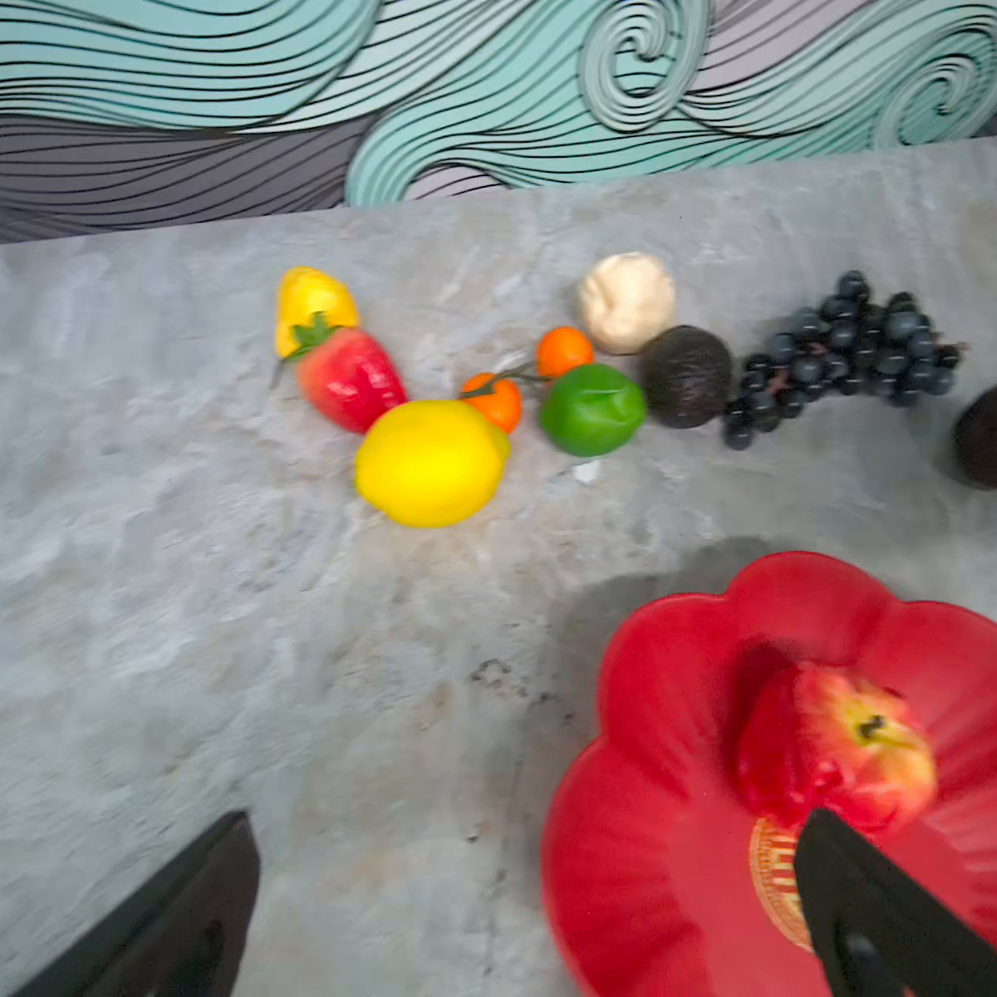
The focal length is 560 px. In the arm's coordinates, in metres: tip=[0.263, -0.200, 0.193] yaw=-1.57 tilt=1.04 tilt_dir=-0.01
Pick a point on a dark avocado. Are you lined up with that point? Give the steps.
Dark avocado: at (684, 358)
Where the gripper would land if it went straight down: (511, 877)
Error right in the picture ≈ 0.104 m
Error up in the picture ≈ 0.252 m
Picture right, in the arm's axes = (cos(yaw), sin(yaw)) = (cos(-1.57), sin(-1.57)) = (0.001, -1.000)
Picture up, in the arm's axes = (-sin(yaw), cos(yaw)) = (1.000, 0.001)
Move = error right × picture right + error up × picture up = 0.104 × (0.001, -1.000) + 0.252 × (1.000, 0.001) = (0.252, -0.104) m
Target = tip + move = (0.263, -0.200) + (0.252, -0.104) = (0.515, -0.304) m
Distance to move = √(0.252² + (-0.104)²) = 0.273 m
Lined up (within 0.02 m)? 0.273 ≥ 0.02, so no
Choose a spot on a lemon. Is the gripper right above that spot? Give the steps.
Lemon: at (429, 462)
Where the gripper would land if it went straight down: (511, 877)
Error right in the picture ≈ -0.046 m
Error up in the picture ≈ 0.177 m
Picture right, in the arm's axes = (cos(yaw), sin(yaw)) = (cos(-1.57), sin(-1.57)) = (0.001, -1.000)
Picture up, in the arm's axes = (-sin(yaw), cos(yaw)) = (1.000, 0.001)
Move = error right × picture right + error up × picture up = -0.046 × (0.001, -1.000) + 0.177 × (1.000, 0.001) = (0.177, 0.046) m
Target = tip + move = (0.263, -0.200) + (0.177, 0.046) = (0.440, -0.154) m
Distance to move = √(0.177² + 0.046²) = 0.183 m
Lined up (within 0.02 m)? 0.183 ≥ 0.02, so no
